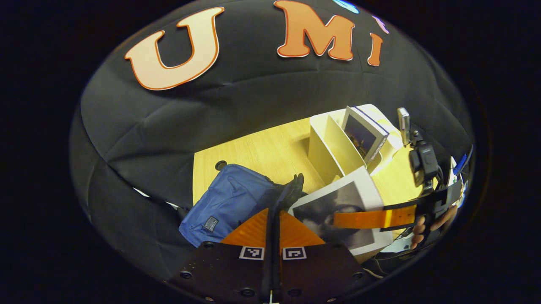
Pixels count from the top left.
Question: Of the two, the surface at column 255, row 100 and the surface at column 198, row 65, which is closest to the camera?
Answer: For the surface at column 255, row 100 versus the surface at column 198, row 65, closer to the camera is the surface at column 198, row 65.

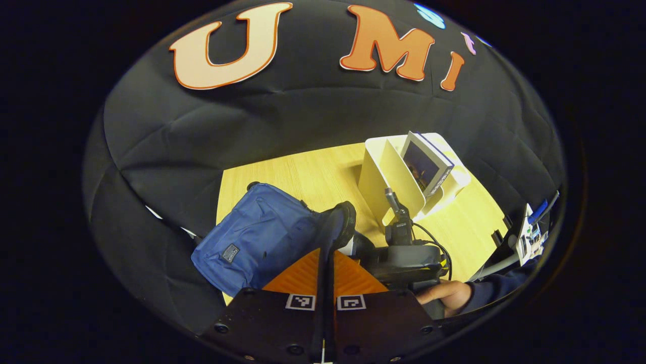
Question: Of the two, the surface at column 391, row 118 and the surface at column 303, row 284, which is closest to the camera?
Answer: For the surface at column 391, row 118 versus the surface at column 303, row 284, closer to the camera is the surface at column 303, row 284.

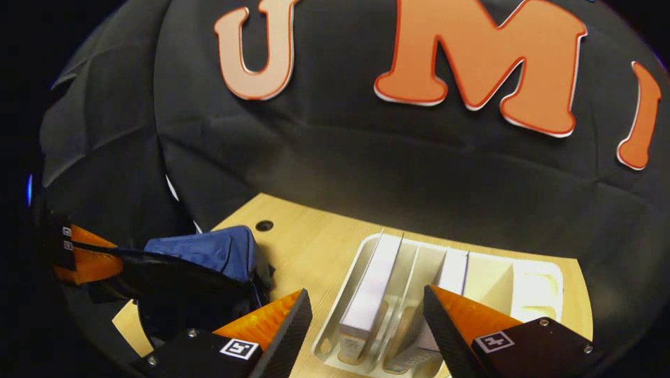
Question: Of the two, the surface at column 366, row 24 and the surface at column 508, row 249, which is closest to the camera?
Answer: For the surface at column 366, row 24 versus the surface at column 508, row 249, closer to the camera is the surface at column 366, row 24.

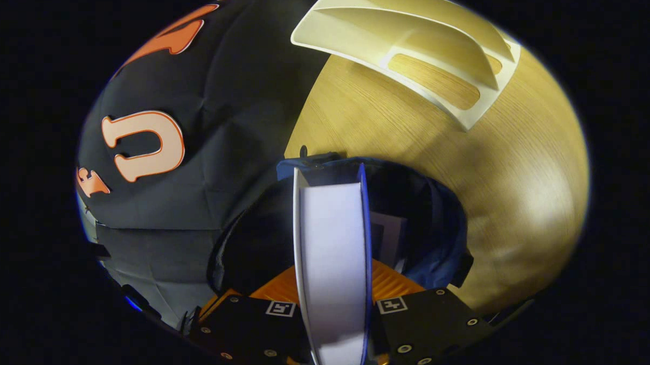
Question: Of the two, the surface at column 306, row 276 and the surface at column 267, row 137, which is closest to the camera?
Answer: For the surface at column 306, row 276 versus the surface at column 267, row 137, closer to the camera is the surface at column 306, row 276.

